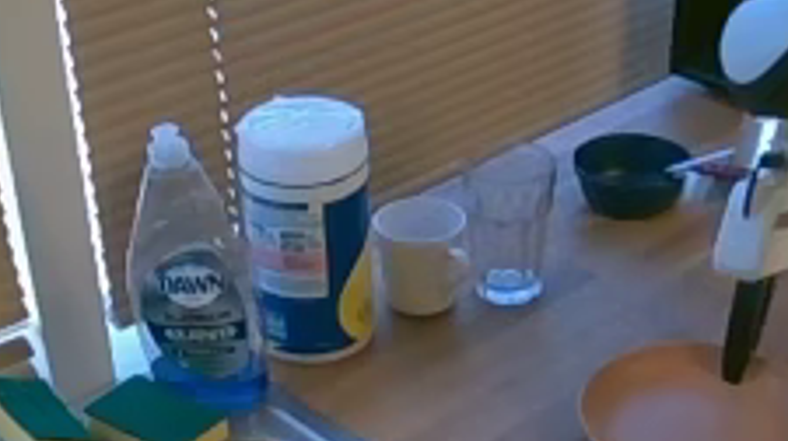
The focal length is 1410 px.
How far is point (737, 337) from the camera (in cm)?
116.4
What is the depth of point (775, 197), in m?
1.079
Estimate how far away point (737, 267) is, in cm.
107.7
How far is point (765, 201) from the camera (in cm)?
106.9
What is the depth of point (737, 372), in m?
1.172
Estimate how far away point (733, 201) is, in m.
1.078
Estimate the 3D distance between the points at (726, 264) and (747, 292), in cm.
8.0
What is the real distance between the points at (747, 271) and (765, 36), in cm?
18.8
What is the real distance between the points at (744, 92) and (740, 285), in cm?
20.2
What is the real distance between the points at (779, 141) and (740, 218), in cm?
8.1
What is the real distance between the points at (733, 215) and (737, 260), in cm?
3.5
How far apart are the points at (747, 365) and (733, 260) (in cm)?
13.1
